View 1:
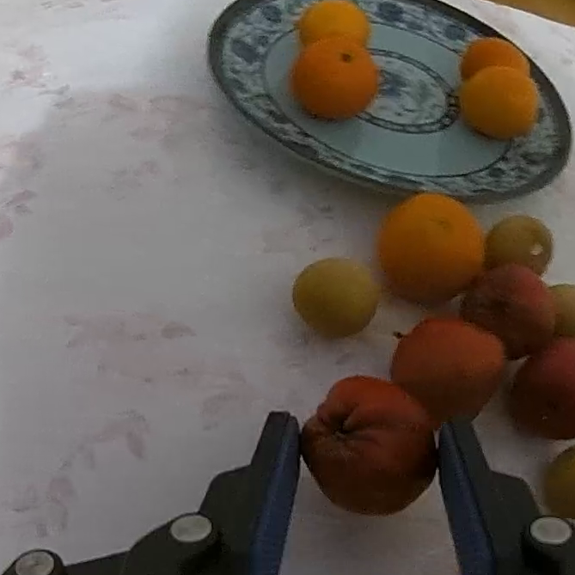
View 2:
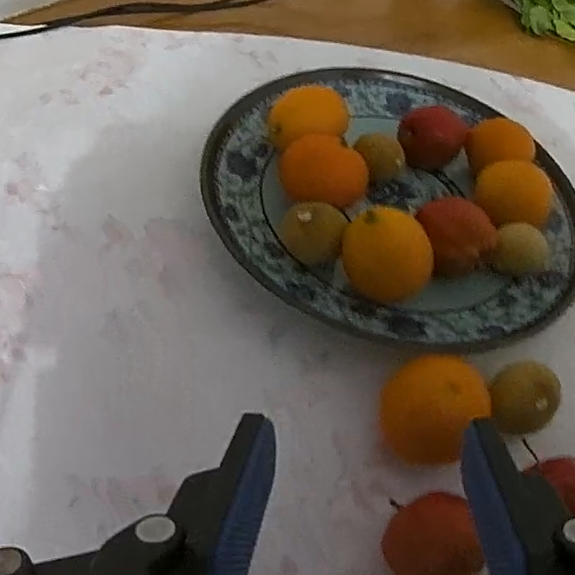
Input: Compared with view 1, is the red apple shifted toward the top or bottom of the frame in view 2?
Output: Top
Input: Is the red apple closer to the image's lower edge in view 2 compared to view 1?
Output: No
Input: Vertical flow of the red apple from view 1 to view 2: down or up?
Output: Up
